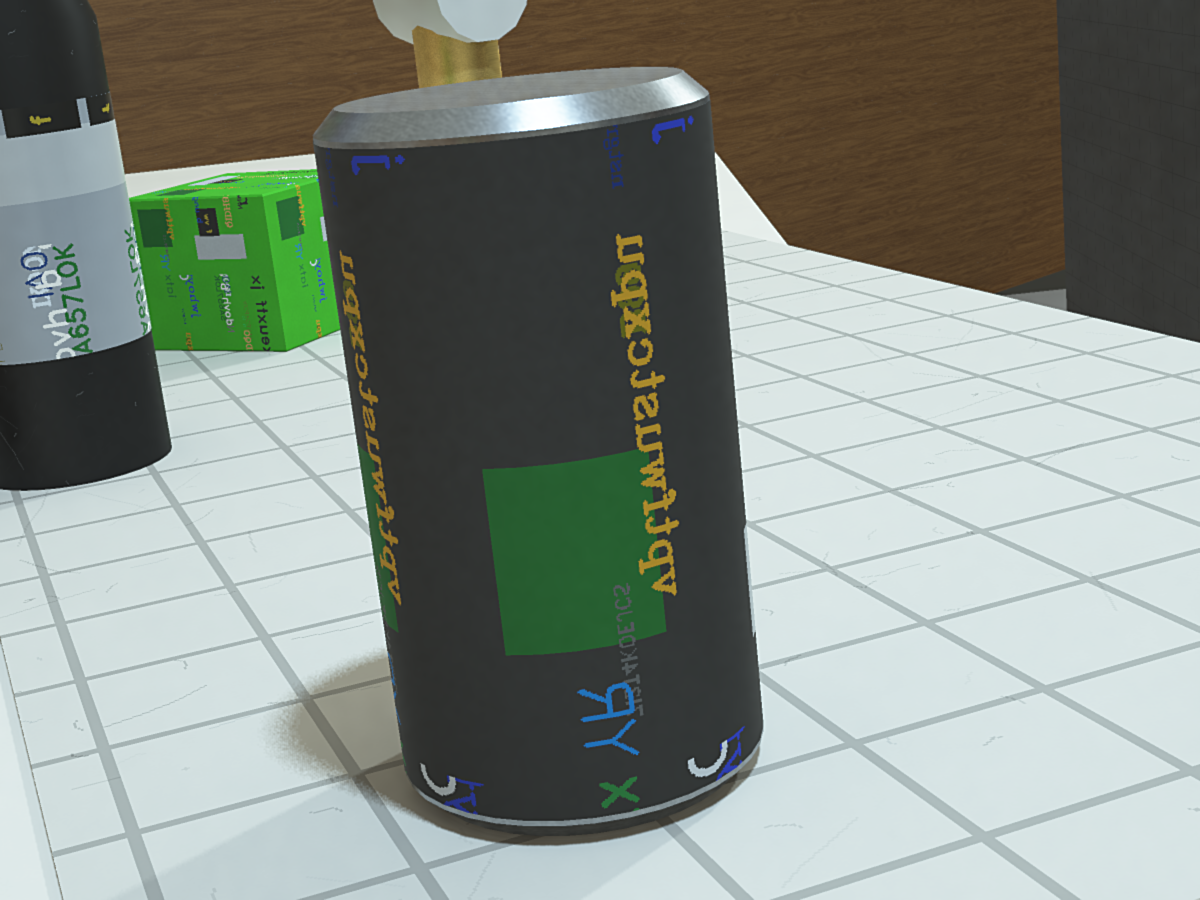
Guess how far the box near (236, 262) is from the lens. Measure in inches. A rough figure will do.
About 28 inches.
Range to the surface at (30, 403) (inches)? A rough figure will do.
Its depth is about 21 inches.
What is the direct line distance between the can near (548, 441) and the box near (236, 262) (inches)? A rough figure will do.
About 18 inches, straight-line.
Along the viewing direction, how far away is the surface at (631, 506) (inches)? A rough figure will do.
The surface at (631, 506) sits about 11 inches away.
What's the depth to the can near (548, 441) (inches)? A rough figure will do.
Close to 11 inches.
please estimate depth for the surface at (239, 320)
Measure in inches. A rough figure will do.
Around 28 inches.
